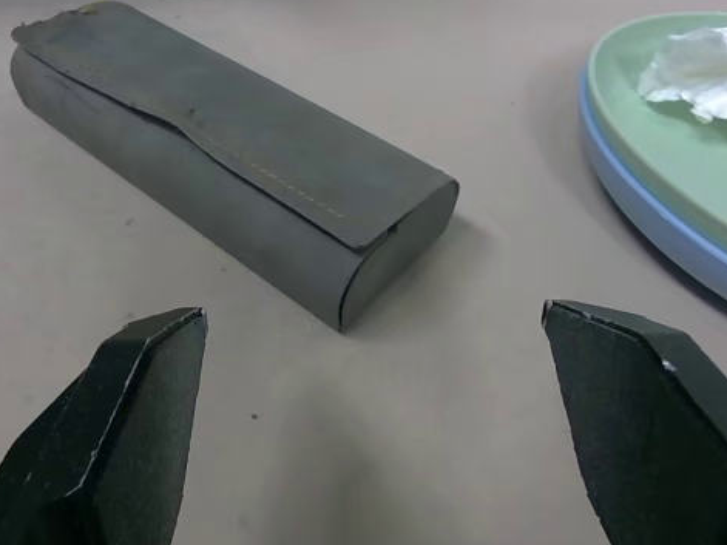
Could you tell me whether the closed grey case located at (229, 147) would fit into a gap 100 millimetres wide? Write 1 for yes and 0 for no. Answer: 1
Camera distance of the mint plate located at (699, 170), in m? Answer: Depth: 0.221 metres.
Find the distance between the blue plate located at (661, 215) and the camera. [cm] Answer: 17.3 centimetres from the camera.
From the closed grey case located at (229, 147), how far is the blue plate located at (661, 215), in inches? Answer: Somewhere around 4.9 inches.
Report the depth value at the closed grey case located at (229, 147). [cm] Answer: Looks like 17.1 centimetres.
